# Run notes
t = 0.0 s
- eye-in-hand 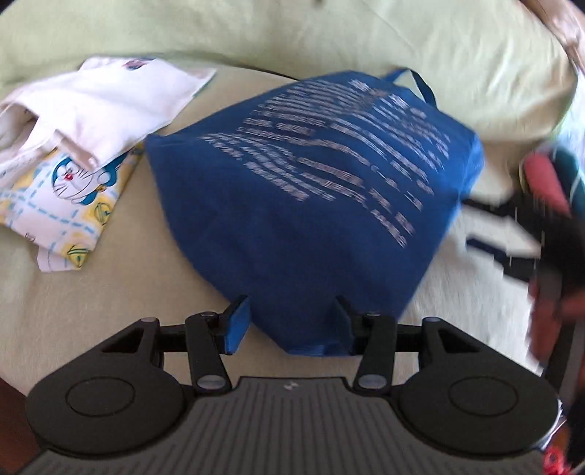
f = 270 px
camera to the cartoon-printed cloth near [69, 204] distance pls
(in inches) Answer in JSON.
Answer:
{"result_in": 5.8}
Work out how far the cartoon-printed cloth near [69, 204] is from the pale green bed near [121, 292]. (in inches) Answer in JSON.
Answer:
{"result_in": 3.2}
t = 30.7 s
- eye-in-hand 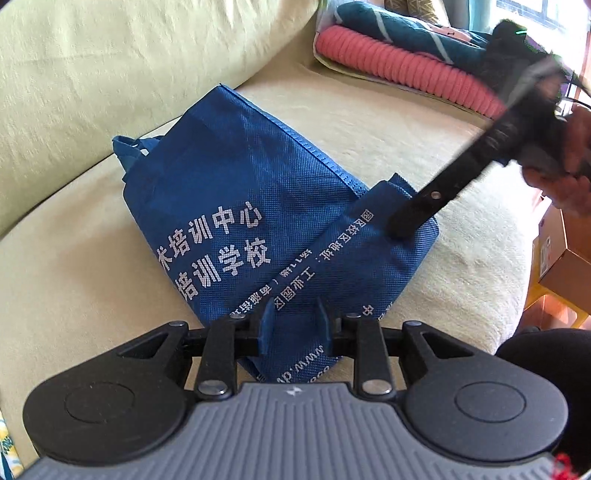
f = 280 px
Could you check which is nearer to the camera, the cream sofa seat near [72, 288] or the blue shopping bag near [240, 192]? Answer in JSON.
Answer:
{"result": "blue shopping bag"}
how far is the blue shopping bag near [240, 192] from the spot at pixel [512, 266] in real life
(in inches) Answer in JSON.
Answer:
{"result_in": 10.0}
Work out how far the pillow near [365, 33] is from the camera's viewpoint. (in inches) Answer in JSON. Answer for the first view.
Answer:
{"result_in": 14.1}
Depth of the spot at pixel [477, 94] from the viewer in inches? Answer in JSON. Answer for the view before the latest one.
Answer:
{"result_in": 16.9}
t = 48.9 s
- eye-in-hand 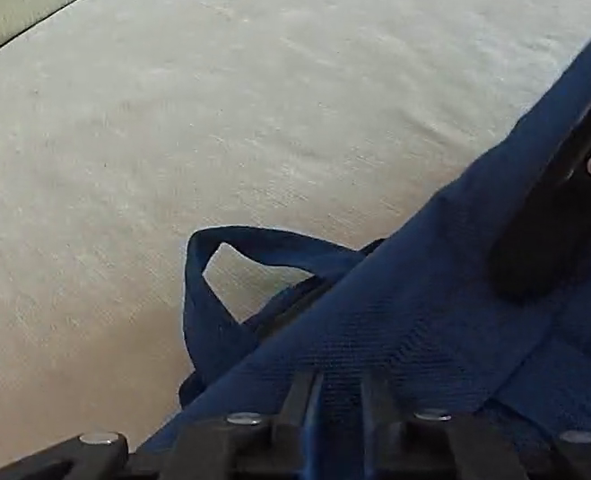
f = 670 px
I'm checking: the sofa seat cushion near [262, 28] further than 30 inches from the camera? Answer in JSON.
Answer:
{"result": false}
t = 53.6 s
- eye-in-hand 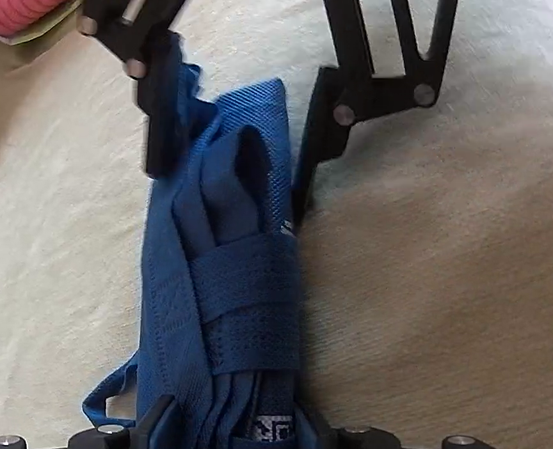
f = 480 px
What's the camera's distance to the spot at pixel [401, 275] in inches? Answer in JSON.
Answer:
{"result_in": 6.4}
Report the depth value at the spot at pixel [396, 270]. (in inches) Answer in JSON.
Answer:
{"result_in": 6.5}
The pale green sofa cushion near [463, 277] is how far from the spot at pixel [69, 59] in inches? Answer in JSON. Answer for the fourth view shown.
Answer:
{"result_in": 18.4}
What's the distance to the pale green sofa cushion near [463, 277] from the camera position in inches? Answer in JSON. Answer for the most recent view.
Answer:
{"result_in": 5.9}
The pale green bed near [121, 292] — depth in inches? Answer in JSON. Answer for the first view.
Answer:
{"result_in": 5.7}
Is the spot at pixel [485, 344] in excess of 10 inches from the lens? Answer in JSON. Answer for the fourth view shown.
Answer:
{"result": false}
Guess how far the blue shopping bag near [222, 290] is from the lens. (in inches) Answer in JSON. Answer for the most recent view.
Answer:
{"result_in": 5.6}
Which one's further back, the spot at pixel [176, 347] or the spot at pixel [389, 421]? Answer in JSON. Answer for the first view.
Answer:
{"result": "spot at pixel [176, 347]"}
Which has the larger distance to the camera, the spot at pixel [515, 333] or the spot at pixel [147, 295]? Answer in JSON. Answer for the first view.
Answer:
{"result": "spot at pixel [515, 333]"}
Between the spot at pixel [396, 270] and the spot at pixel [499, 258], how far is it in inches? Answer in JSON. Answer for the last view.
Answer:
{"result_in": 1.5}
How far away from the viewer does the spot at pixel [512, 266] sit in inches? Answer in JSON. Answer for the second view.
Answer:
{"result_in": 8.2}
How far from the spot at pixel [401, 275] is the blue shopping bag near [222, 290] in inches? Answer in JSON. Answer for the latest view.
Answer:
{"result_in": 2.5}
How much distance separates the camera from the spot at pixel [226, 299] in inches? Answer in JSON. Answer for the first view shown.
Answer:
{"result_in": 6.3}
